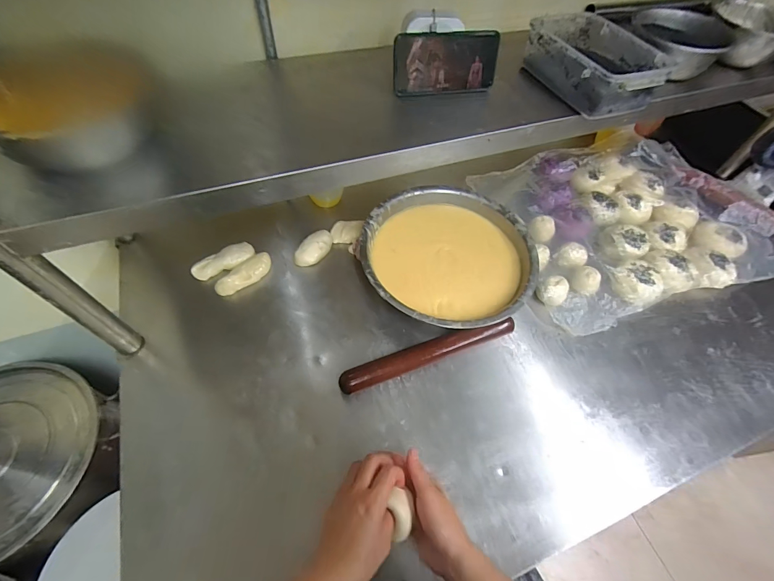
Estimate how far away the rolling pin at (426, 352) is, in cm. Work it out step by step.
Edges: (339, 385), (513, 322)
True span across the line of sight ~ 32.0 cm
Span in the image = sqrt((513 - 339)**2 + (385 - 322)**2) = 185 px
Focal length ~ 360 px
Depth = focal length * true span / span in the image = 360 * 32.0 / 185 = 62.3 cm
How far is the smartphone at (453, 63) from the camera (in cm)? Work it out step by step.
Edges: (393, 65), (496, 61)
True span across the line of sight ~ 15.6 cm
Span in the image = sqrt((496 - 393)**2 + (65 - 61)**2) = 103 px
Depth = focal length * true span / span in the image = 360 * 15.6 / 103 = 54.5 cm
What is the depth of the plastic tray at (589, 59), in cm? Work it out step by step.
Edges: (529, 24), (650, 101)
True span across the line of sight ~ 22.9 cm
Span in the image = sqrt((650 - 529)**2 + (101 - 24)**2) = 143 px
Depth = focal length * true span / span in the image = 360 * 22.9 / 143 = 57.7 cm
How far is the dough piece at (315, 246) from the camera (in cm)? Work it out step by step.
Edges: (295, 264), (330, 233)
True span across the line of sight ~ 9.4 cm
Span in the image = sqrt((330 - 295)**2 + (264 - 233)**2) = 47 px
Depth = focal length * true span / span in the image = 360 * 9.4 / 47 = 72.0 cm
